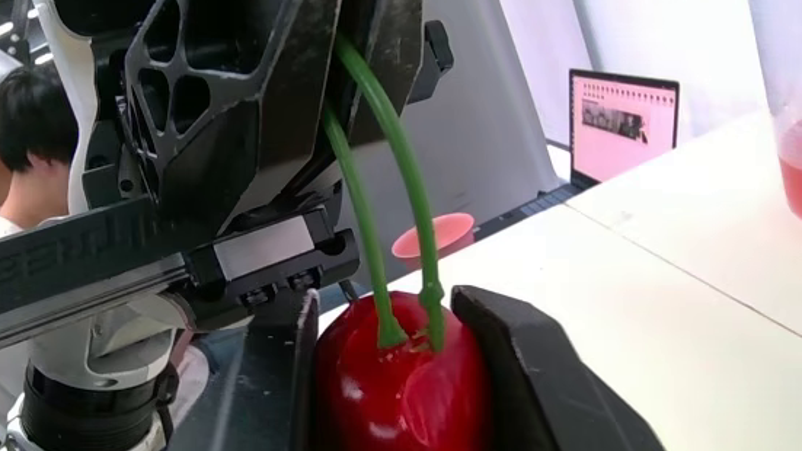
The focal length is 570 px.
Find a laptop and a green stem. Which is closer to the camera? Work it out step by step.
Laptop: pixel (622, 114), depth ≈ 88.3 cm
Green stem: pixel (392, 335), depth ≈ 7.6 cm
Comparison: 7.6 < 88.3
Closer: green stem
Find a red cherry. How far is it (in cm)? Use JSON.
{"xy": [402, 412], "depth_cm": 7.0}
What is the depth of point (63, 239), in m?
0.099
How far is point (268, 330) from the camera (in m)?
0.076
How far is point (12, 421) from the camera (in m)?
0.263
